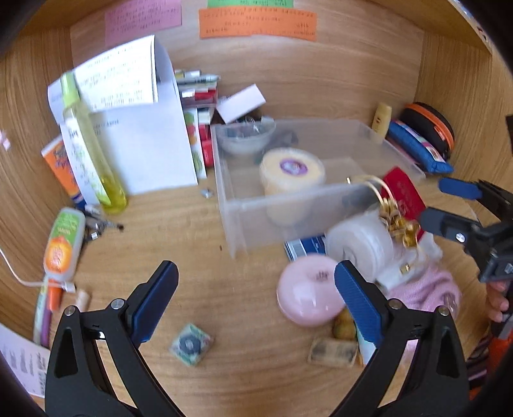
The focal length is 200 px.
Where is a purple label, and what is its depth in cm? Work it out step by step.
Pixel: (292, 167)
Edge pixels: (280, 162), (307, 171)
Apparent size = √((307 - 280)² + (171 - 162)²) = 28 px
Real size ≈ 2.9 cm
Distance = focal length × real size / apparent size = 200 × 2.9 / 28 = 20.7 cm
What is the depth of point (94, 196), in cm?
24.0
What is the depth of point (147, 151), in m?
0.234
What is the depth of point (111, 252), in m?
0.195
